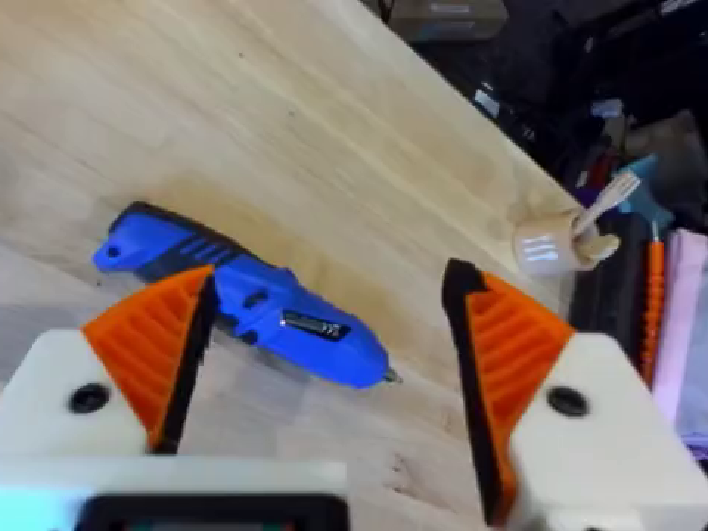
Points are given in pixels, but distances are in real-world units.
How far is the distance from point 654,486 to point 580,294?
0.527 metres

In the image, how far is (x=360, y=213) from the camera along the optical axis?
435mm

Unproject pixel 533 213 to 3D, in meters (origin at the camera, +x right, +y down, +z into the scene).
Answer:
(0.187, -0.055, 0.582)

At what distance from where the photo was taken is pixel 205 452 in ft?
1.068

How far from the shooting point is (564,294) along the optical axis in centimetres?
59.1

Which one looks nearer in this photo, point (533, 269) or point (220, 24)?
point (220, 24)

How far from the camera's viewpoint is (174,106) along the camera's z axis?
351 mm

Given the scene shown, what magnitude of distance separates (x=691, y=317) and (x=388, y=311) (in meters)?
0.294

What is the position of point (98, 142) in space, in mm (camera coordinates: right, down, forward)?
(-155, -75, 315)

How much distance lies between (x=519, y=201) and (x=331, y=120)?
24.1 centimetres

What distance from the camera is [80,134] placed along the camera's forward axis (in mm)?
310

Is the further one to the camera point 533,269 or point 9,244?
point 533,269

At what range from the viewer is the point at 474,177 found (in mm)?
533

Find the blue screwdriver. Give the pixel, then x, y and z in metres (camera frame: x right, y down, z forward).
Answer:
(244, 301), at (-0.065, 0.021, 0.316)

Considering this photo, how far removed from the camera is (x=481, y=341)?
147 millimetres

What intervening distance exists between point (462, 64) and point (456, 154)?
1546mm

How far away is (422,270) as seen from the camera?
46.7 centimetres

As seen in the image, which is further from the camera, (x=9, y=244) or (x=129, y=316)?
(x=9, y=244)
